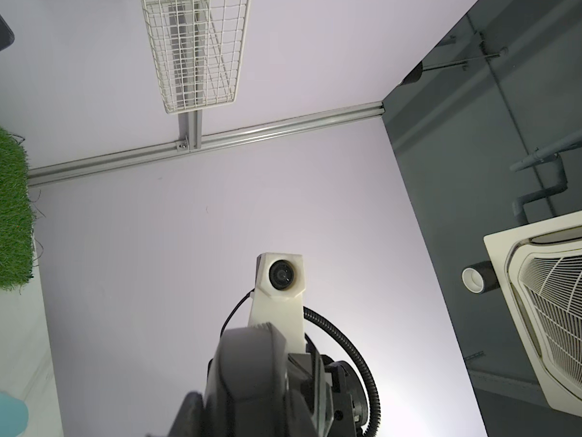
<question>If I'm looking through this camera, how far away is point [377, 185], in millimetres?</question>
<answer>Approx. 955 mm.</answer>
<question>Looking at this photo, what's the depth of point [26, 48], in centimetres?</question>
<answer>Approx. 41.6 cm.</answer>
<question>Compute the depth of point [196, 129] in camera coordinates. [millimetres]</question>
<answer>Approx. 731 mm.</answer>
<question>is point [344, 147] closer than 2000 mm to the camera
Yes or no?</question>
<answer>Yes.</answer>
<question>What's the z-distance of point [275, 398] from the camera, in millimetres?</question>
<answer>Approx. 80 mm.</answer>
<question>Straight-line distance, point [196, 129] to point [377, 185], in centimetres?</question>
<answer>Approx. 51.7 cm.</answer>
